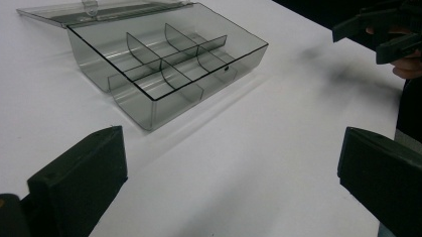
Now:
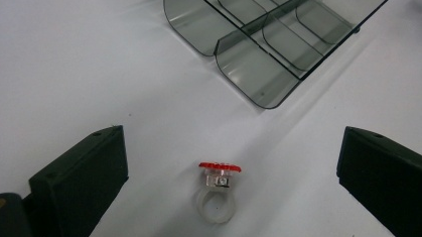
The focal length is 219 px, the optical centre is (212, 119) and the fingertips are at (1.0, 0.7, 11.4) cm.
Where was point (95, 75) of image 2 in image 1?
out of view
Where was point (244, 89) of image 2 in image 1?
[133, 116]
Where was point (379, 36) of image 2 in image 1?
[273, 76]
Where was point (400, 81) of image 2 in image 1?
[287, 108]
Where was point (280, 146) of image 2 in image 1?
[157, 161]
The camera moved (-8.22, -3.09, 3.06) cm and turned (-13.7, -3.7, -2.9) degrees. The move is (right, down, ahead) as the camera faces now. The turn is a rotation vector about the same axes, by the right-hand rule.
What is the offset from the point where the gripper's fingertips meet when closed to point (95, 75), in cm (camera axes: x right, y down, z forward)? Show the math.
Match in image 1: out of view, so can't triangulate
Depth by eye ≈ 15.0 cm
Right of the camera = (x − centre x) × depth / focal length = (95 − 212) × 15.0 / 219 = -8.0 cm
Down from the camera = (y − centre y) × depth / focal length = (75 − 119) × 15.0 / 219 = -3.0 cm
Offset = (right, down, depth) − fingertips = (-8.0, -3.0, 15.0) − (1.0, 0.7, 11.4) = (-9.0, -3.7, 3.6) cm
Is that point where the fingertips would close? no
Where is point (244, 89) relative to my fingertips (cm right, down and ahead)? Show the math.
Match in image 1: (133, 116)
Lens distortion: small
With the camera's turn undone = (133, 116) rotated by (13.7, 3.7, 2.9) degrees = (148, 59)
Parallax in x = 148 − 244 = -96 px
Pixels from centre = 148 − 212 = -64 px
Depth = (focal length × move right − pixels from centre × move ahead) / parallax = (219 × (-8.22) − (-64) × 3.06) / (-96) = (-1800.18 − (-195.84)) / (-96) = -1604.34 / (-96) = 16.7 cm
Right of the camera = (x − centre x) × depth / focal length = (244 − 212) × 16.7 / 219 = 2.4 cm
Down from the camera = (y − centre y) × depth / focal length = (89 − 119) × 16.7 / 219 = -2.3 cm
Offset = (right, down, depth) − fingertips = (2.4, -2.3, 16.7) − (1.0, 0.7, 11.4) = (1.4, -3.0, 5.3) cm
Is that point where the fingertips would close? no
